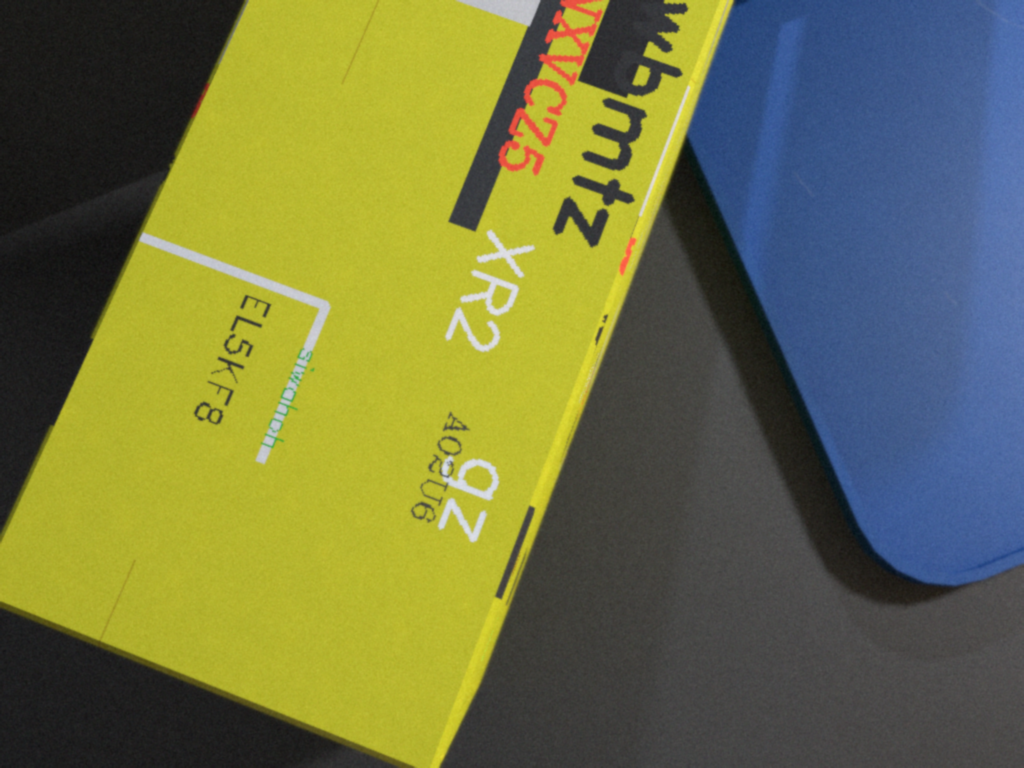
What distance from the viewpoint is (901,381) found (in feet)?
1.202

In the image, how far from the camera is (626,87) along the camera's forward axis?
0.160 m

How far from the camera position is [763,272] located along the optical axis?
37.3cm

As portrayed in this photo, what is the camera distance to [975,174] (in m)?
0.379

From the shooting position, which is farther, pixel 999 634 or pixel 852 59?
pixel 852 59

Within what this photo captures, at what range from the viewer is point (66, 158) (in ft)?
1.149

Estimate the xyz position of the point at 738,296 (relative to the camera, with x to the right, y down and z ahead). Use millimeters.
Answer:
(70, -27, 374)

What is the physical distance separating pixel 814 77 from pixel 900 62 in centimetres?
2.8

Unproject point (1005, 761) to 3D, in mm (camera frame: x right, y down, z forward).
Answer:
(142, 109, 349)

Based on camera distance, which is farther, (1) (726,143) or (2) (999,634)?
(1) (726,143)

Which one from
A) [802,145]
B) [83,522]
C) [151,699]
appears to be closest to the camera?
[83,522]

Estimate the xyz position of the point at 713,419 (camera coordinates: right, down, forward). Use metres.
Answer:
(0.061, 0.011, 0.367)

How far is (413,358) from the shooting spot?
15.3 cm

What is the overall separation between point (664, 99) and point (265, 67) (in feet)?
0.174

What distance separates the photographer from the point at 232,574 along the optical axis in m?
0.148

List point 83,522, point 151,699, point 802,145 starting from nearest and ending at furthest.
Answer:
point 83,522
point 151,699
point 802,145

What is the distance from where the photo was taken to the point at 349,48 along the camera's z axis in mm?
161

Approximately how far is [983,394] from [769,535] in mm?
78

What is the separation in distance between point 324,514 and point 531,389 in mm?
30

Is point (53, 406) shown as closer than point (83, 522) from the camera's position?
No

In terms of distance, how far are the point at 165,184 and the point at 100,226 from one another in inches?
9.38

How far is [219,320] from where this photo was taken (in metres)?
0.154
